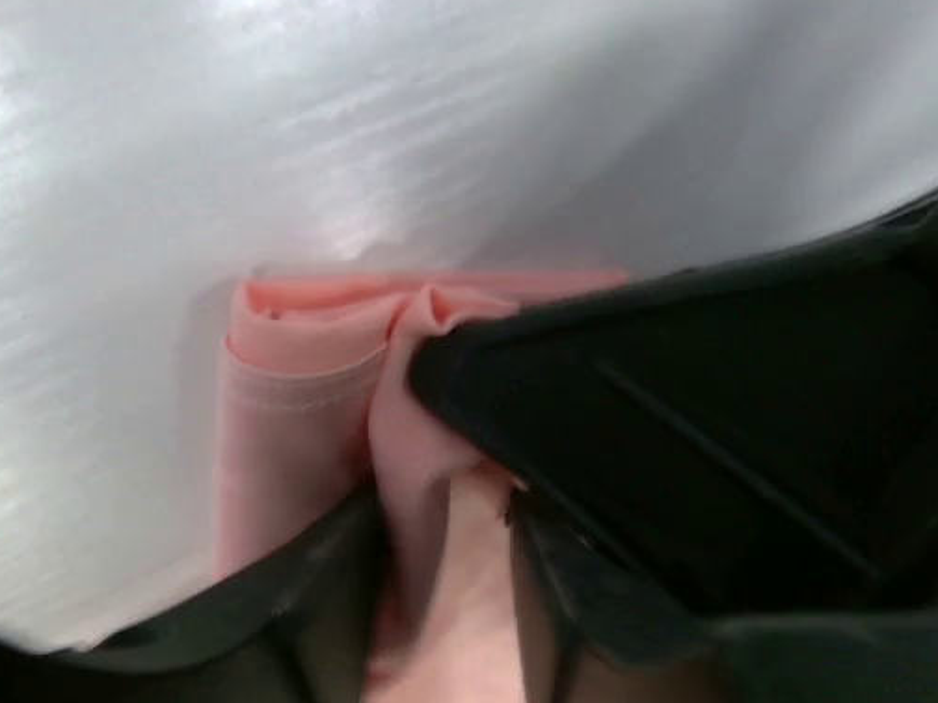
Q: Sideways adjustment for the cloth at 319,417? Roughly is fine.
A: For the cloth at 319,417: 0.02 meters to the left.
